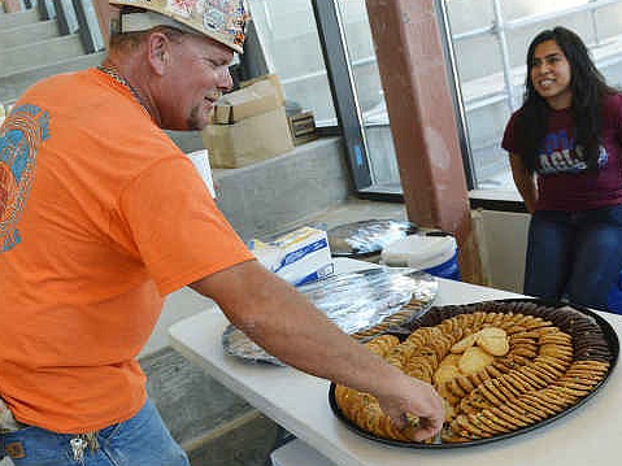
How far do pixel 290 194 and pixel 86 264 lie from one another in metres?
2.38

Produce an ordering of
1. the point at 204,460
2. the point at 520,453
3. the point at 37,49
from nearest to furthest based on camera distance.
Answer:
the point at 520,453
the point at 204,460
the point at 37,49

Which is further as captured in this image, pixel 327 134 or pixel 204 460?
pixel 327 134

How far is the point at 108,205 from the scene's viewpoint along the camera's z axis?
2.93 feet

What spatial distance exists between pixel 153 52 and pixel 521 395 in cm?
77

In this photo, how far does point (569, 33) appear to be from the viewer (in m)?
2.33

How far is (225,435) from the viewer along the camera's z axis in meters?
2.31

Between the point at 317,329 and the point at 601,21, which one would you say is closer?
the point at 317,329

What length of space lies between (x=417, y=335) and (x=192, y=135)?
3.09 metres

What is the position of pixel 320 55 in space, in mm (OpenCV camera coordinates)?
(48, -963, 3579)

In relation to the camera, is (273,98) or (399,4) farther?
(273,98)

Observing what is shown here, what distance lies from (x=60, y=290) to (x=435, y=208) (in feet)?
6.18

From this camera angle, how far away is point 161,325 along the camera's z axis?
93.4 inches

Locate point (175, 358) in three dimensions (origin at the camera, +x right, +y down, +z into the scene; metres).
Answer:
(-0.45, 0.42, 2.20)

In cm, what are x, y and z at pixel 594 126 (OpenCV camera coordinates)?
(94, -36, 228)

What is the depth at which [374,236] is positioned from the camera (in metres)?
2.56

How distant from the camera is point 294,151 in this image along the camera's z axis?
3416 millimetres

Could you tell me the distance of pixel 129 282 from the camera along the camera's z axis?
3.55 ft

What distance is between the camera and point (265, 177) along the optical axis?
3.27 metres

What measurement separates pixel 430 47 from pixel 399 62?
134mm

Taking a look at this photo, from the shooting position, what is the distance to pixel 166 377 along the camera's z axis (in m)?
2.18

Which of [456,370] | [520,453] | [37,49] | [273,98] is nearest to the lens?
[520,453]

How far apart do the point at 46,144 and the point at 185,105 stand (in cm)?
25
